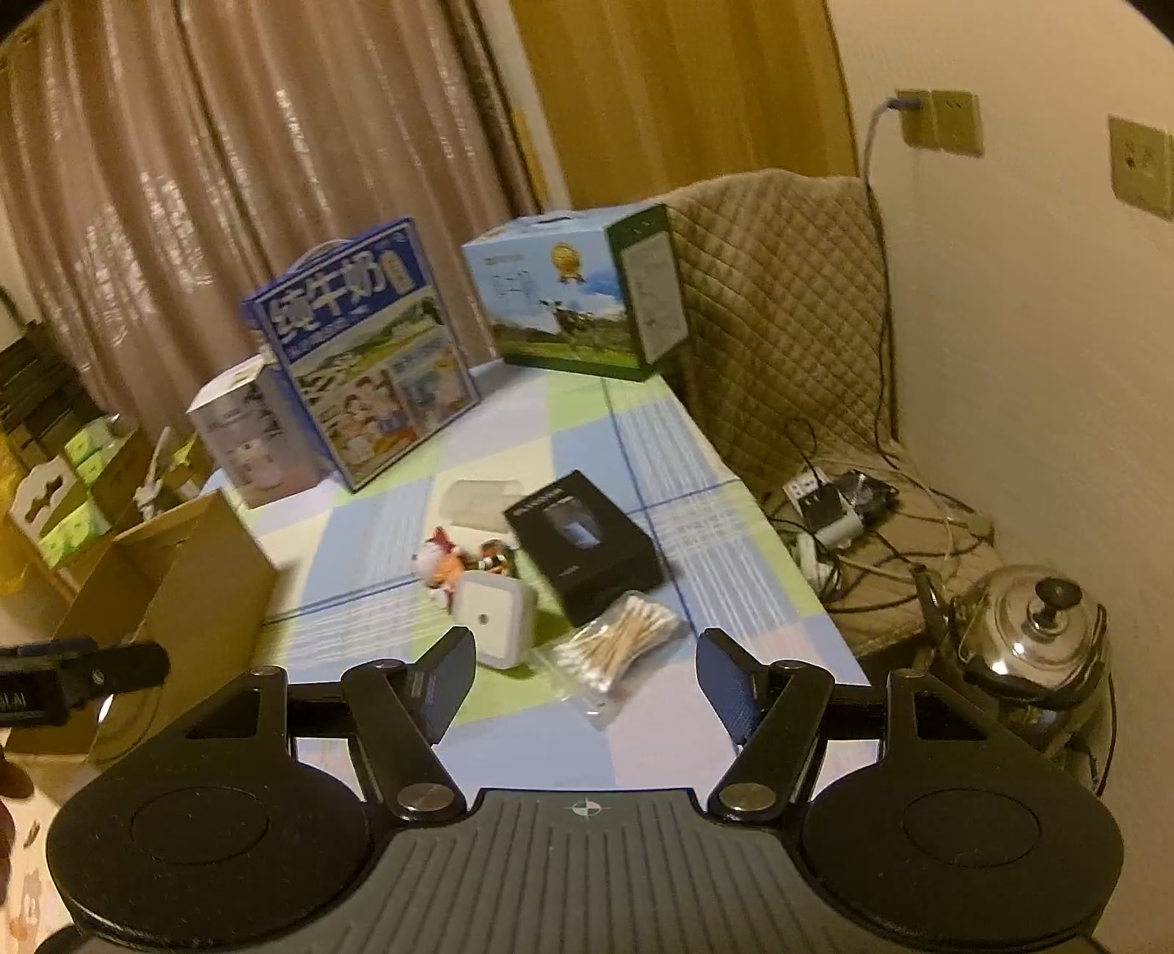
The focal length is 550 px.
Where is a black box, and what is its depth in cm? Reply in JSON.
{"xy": [585, 544], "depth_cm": 40.9}
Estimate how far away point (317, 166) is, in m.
1.23
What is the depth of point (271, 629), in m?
0.50
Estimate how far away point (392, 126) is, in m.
1.20
